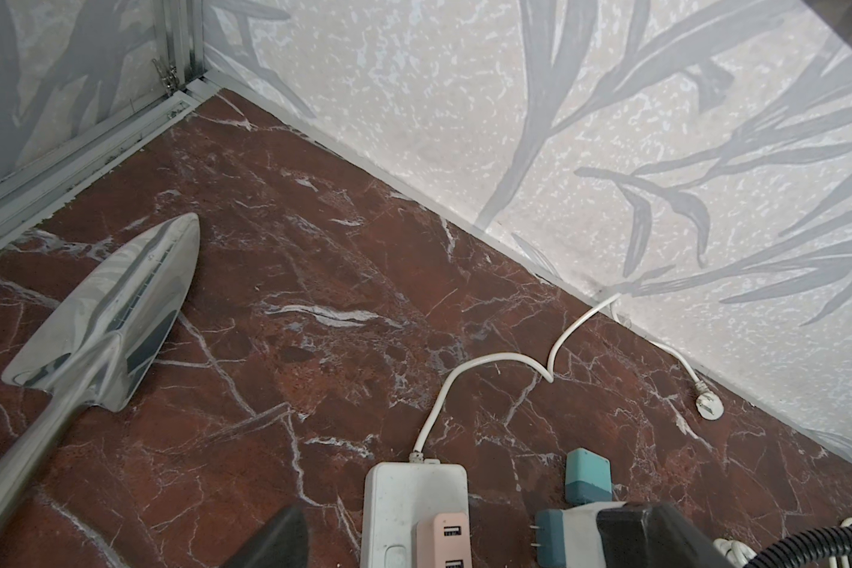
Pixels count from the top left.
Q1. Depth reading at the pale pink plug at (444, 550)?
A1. Approximately 26cm.

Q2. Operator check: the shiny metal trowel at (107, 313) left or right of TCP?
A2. Left.

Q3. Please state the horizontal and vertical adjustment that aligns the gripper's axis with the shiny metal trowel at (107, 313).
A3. Left: 26cm, then down: 5cm.

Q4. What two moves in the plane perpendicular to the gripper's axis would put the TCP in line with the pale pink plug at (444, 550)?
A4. Left: 2cm, then down: 16cm.

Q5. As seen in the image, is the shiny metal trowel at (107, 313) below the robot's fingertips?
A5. No.

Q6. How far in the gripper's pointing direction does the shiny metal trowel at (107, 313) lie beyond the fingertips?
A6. Approximately 19cm.

